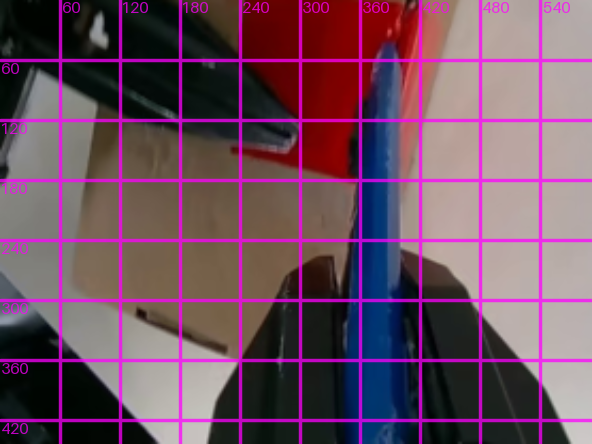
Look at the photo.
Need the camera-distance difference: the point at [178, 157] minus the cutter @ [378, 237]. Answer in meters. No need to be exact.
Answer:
0.09 m farther.
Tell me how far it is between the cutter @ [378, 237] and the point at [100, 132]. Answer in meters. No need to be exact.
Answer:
Estimated: 0.12 m.
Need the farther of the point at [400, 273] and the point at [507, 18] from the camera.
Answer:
The point at [507, 18] is more distant.
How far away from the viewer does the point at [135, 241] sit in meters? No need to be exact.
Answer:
Maybe 0.17 m.
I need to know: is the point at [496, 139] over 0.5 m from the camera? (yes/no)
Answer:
No
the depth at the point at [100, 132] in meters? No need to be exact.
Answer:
Its depth is about 0.17 m.
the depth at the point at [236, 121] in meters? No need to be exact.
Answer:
About 0.14 m.
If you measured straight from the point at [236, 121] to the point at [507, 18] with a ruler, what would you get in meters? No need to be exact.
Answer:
I'd say 0.12 m.
